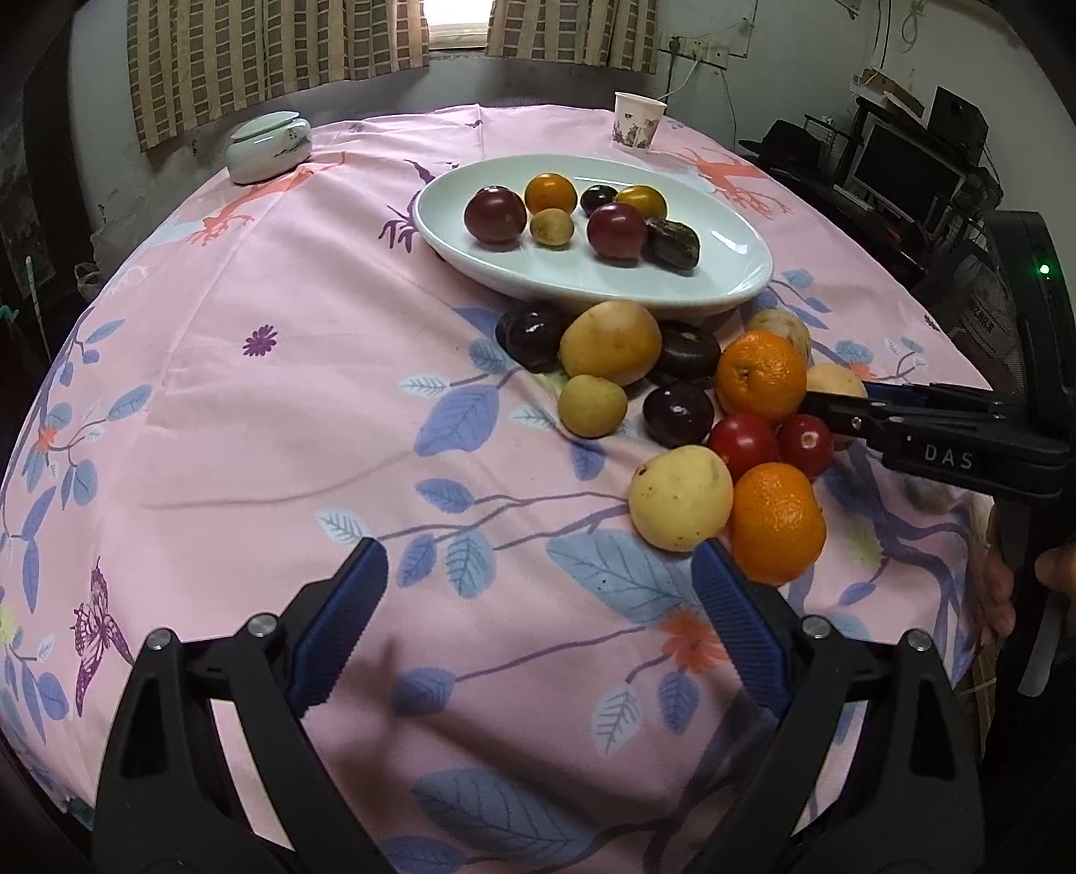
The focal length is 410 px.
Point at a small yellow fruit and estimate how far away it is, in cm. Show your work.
Position in the image: (592, 405)
Edge pixels: (559, 396), (623, 418)
Span in pixels = √((623 - 559)² + (418 - 396)²) = 68 px
Physical span ≈ 2.8 cm
Distance from the camera = focal length × physical span / span in pixels = 410 × 2.8 / 68 = 16.9 cm
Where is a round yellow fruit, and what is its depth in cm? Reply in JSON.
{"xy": [681, 493], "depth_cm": 12.9}
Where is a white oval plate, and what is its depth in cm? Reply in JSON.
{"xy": [734, 268], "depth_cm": 26.3}
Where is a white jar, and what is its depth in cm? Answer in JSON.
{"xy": [270, 144], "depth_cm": 37.2}
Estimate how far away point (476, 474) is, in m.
0.162
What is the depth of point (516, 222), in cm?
24.3
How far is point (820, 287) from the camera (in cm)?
27.9
